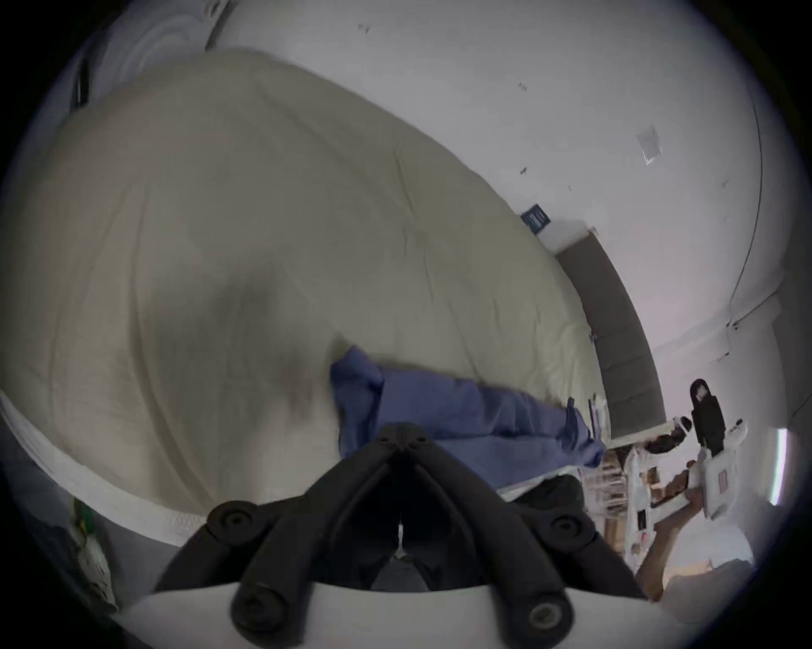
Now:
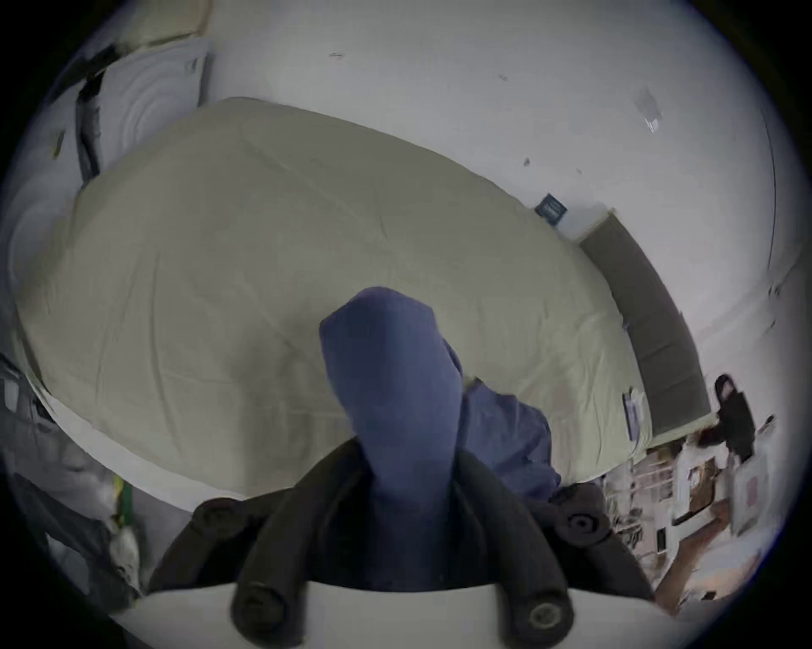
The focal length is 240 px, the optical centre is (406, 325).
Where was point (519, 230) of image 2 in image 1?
[512, 235]
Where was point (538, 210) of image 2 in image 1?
[524, 217]
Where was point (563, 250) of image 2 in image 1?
[545, 259]
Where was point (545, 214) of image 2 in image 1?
[529, 222]
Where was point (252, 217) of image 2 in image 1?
[273, 168]
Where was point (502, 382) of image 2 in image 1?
[511, 382]
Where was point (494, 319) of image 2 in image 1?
[506, 321]
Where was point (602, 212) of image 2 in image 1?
[582, 229]
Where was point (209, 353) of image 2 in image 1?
[220, 343]
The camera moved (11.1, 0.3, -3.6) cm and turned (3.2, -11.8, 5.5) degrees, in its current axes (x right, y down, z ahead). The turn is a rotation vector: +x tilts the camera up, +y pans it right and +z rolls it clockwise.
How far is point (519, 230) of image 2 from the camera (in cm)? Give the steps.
Same point in image 1: (512, 235)
Lens distortion: too large to triangulate
Depth ≈ 72.6 cm
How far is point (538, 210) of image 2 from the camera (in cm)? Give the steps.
Same point in image 1: (524, 217)
Lens distortion: too large to triangulate
Depth ≈ 108.3 cm
